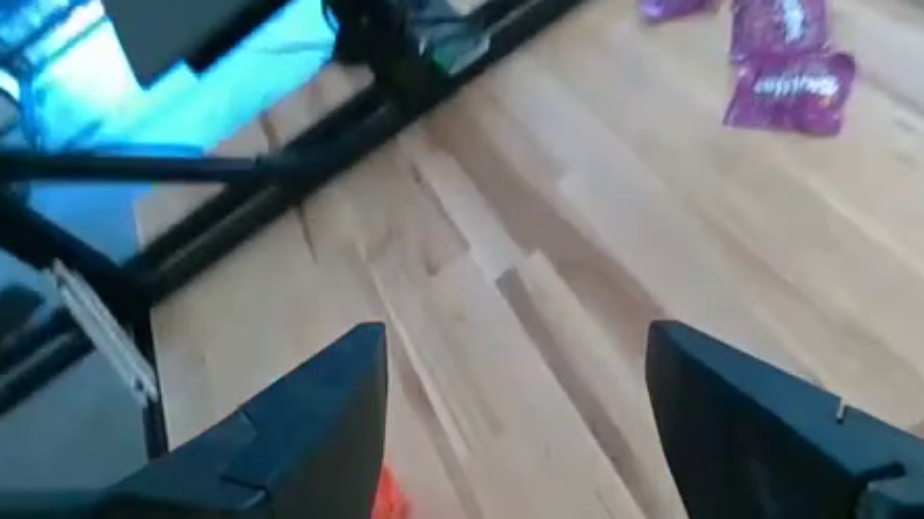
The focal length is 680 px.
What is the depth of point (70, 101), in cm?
302.0
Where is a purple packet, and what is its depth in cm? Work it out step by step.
Pixel: (790, 97)
Opposite edges: (736, 84), (846, 96)
Apparent size = sqrt((846 - 736)^2 + (96 - 84)^2) = 111 px
Physical size: about 7.9 cm
Depth = focal length * physical size / apparent size = 680 * 7.9 / 111 = 48.4 cm
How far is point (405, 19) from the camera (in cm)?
61.1
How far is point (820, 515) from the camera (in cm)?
6.4
